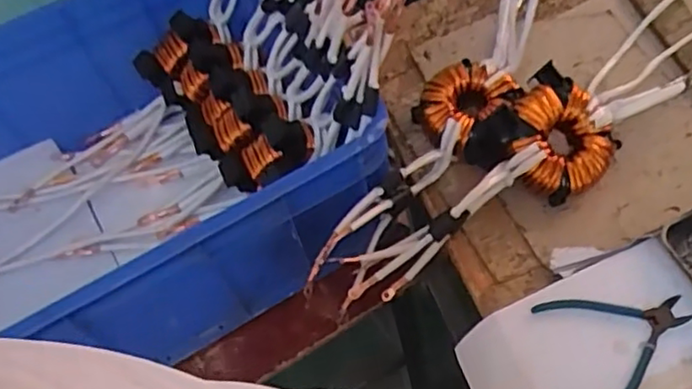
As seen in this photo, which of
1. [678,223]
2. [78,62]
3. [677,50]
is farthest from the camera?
[78,62]

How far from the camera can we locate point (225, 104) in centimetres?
81.3

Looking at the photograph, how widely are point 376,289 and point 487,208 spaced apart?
156 mm

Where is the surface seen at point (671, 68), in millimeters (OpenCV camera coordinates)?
(403, -156, 771)

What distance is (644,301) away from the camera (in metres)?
0.589

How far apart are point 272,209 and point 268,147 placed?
0.111 metres

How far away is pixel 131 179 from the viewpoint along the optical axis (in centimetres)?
93.1

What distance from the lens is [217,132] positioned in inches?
31.87

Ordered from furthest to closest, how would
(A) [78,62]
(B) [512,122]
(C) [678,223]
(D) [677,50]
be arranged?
(A) [78,62], (D) [677,50], (B) [512,122], (C) [678,223]

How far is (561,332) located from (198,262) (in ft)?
1.203

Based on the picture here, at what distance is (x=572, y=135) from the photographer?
0.693 m

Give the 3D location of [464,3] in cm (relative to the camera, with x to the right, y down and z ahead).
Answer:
(16.7, -25.9, 90.2)

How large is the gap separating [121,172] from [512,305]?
1.916 feet

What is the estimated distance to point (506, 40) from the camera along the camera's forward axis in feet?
2.660

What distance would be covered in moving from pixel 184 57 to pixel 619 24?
0.564m

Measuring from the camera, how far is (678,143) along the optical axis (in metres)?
0.721

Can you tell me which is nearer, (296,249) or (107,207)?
(296,249)

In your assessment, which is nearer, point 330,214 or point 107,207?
point 330,214

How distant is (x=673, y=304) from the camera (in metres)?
0.582

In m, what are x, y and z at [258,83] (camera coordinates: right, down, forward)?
(-0.103, -0.132, 0.829)

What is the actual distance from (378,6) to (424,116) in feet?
0.516

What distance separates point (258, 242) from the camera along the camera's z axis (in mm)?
692
